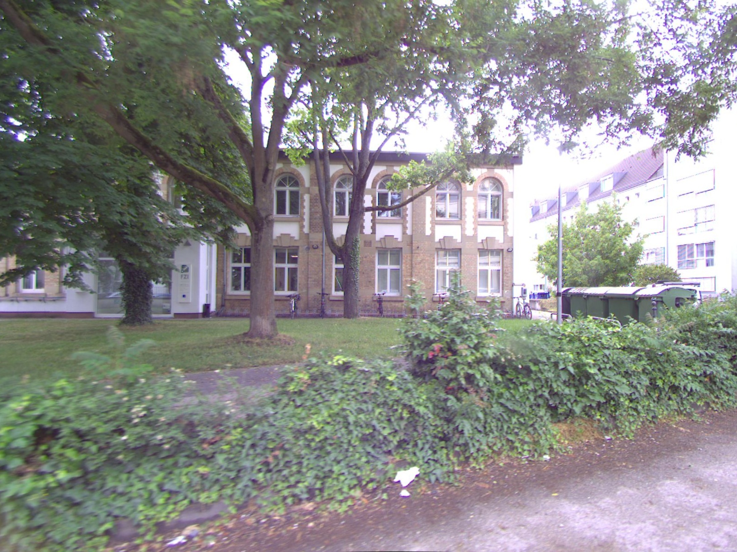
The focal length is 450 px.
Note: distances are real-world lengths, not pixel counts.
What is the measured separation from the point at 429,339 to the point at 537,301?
34357mm

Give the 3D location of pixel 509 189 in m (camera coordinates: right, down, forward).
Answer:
(6.99, -4.13, 22.10)

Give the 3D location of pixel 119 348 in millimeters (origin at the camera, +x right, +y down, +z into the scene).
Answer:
(-4372, 1236, 8311)

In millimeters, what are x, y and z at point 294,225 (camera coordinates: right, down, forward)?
(-3566, -2331, 22235)

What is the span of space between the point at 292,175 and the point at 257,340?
49.3ft

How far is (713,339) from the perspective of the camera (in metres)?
5.61

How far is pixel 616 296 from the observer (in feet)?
43.7

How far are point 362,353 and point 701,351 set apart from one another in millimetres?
4948

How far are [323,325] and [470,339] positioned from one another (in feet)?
29.4

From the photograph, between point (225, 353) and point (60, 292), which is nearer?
point (225, 353)

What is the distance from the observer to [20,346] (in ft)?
28.5

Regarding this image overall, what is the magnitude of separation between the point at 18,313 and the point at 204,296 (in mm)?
6621

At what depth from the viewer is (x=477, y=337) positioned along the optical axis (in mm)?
3686

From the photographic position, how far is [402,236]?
22.1 metres

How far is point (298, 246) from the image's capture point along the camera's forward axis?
22.2 meters

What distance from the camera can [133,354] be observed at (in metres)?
7.58

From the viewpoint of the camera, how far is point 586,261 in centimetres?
3484

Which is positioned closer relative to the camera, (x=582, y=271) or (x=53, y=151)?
(x=53, y=151)

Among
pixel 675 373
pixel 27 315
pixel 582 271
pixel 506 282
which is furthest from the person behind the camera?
pixel 582 271

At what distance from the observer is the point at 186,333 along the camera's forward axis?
968 centimetres

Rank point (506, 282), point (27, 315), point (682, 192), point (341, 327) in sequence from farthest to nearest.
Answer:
point (682, 192) > point (506, 282) > point (27, 315) > point (341, 327)

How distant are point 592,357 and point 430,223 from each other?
18.1 metres

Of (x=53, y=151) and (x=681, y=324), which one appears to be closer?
(x=681, y=324)
